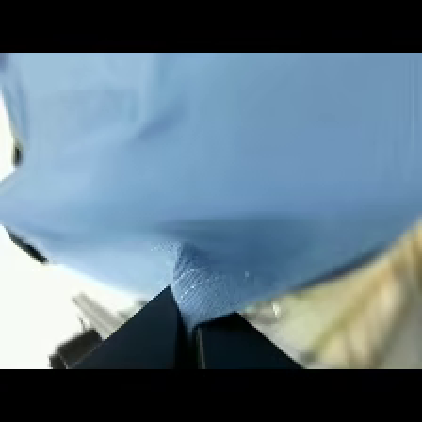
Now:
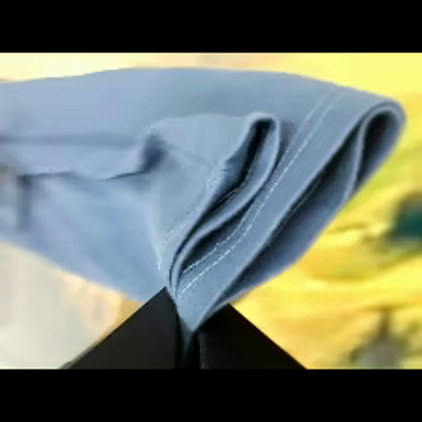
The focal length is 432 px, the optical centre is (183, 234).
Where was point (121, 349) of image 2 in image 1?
on the gripper
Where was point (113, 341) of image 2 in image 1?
on the gripper
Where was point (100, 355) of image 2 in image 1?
on the gripper
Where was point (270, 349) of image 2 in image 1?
on the gripper
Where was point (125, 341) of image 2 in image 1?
on the gripper
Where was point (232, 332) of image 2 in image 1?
on the gripper
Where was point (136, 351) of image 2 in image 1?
on the gripper
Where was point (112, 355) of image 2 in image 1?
on the gripper
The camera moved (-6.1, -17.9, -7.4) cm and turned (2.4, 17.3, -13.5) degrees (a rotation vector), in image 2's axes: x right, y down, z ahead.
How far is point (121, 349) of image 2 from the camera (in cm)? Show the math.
Match in image 1: it moves with the camera, so can't triangulate
Depth by eye ≈ 13.3 cm
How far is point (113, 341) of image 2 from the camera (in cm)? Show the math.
Match in image 1: it moves with the camera, so can't triangulate
Depth by eye ≈ 13.8 cm
